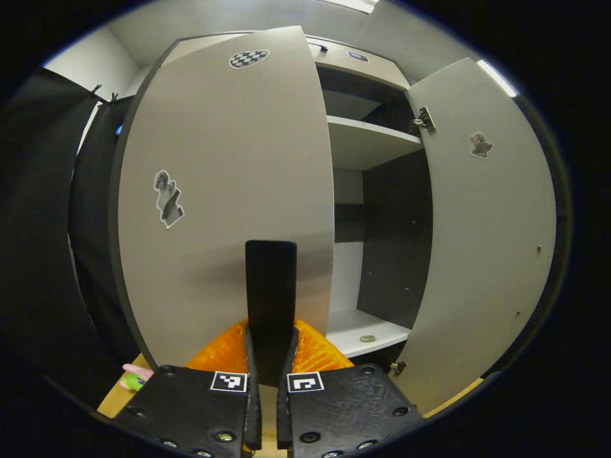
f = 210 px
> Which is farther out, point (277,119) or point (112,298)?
Point (112,298)
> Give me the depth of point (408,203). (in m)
0.378 meters
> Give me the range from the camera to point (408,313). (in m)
0.363 meters
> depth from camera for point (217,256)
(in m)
0.195 meters
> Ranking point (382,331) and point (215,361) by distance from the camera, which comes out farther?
Point (382,331)
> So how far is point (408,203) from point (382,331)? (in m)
0.316 meters
